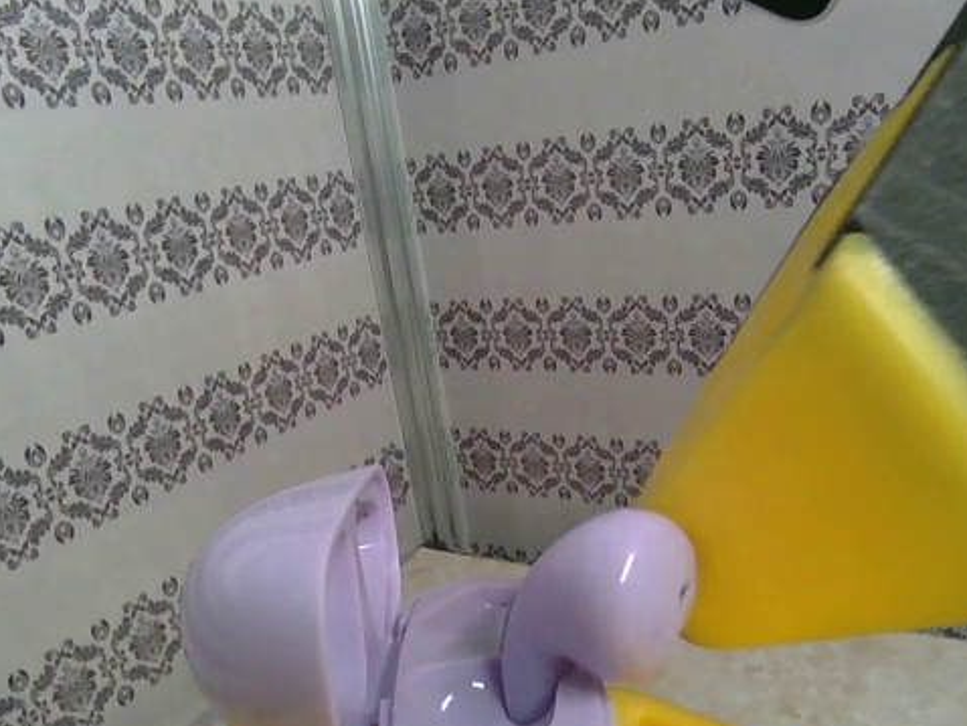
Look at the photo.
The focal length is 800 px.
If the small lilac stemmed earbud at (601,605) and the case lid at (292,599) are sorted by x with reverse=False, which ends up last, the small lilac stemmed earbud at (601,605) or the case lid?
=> the small lilac stemmed earbud
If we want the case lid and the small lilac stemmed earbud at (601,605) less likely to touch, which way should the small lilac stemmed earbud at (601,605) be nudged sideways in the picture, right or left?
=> right
